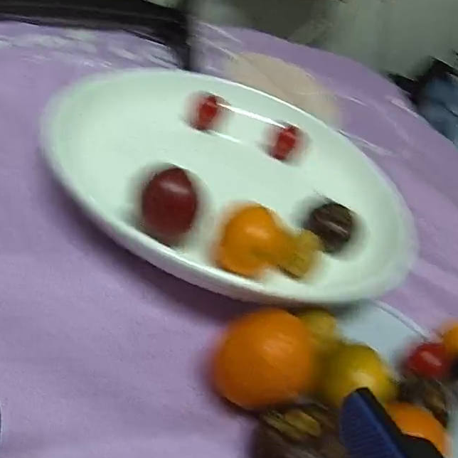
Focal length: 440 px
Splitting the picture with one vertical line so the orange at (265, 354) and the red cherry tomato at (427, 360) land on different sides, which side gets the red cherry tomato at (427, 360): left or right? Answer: Right.
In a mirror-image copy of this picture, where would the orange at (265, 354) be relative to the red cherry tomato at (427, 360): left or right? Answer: Right.
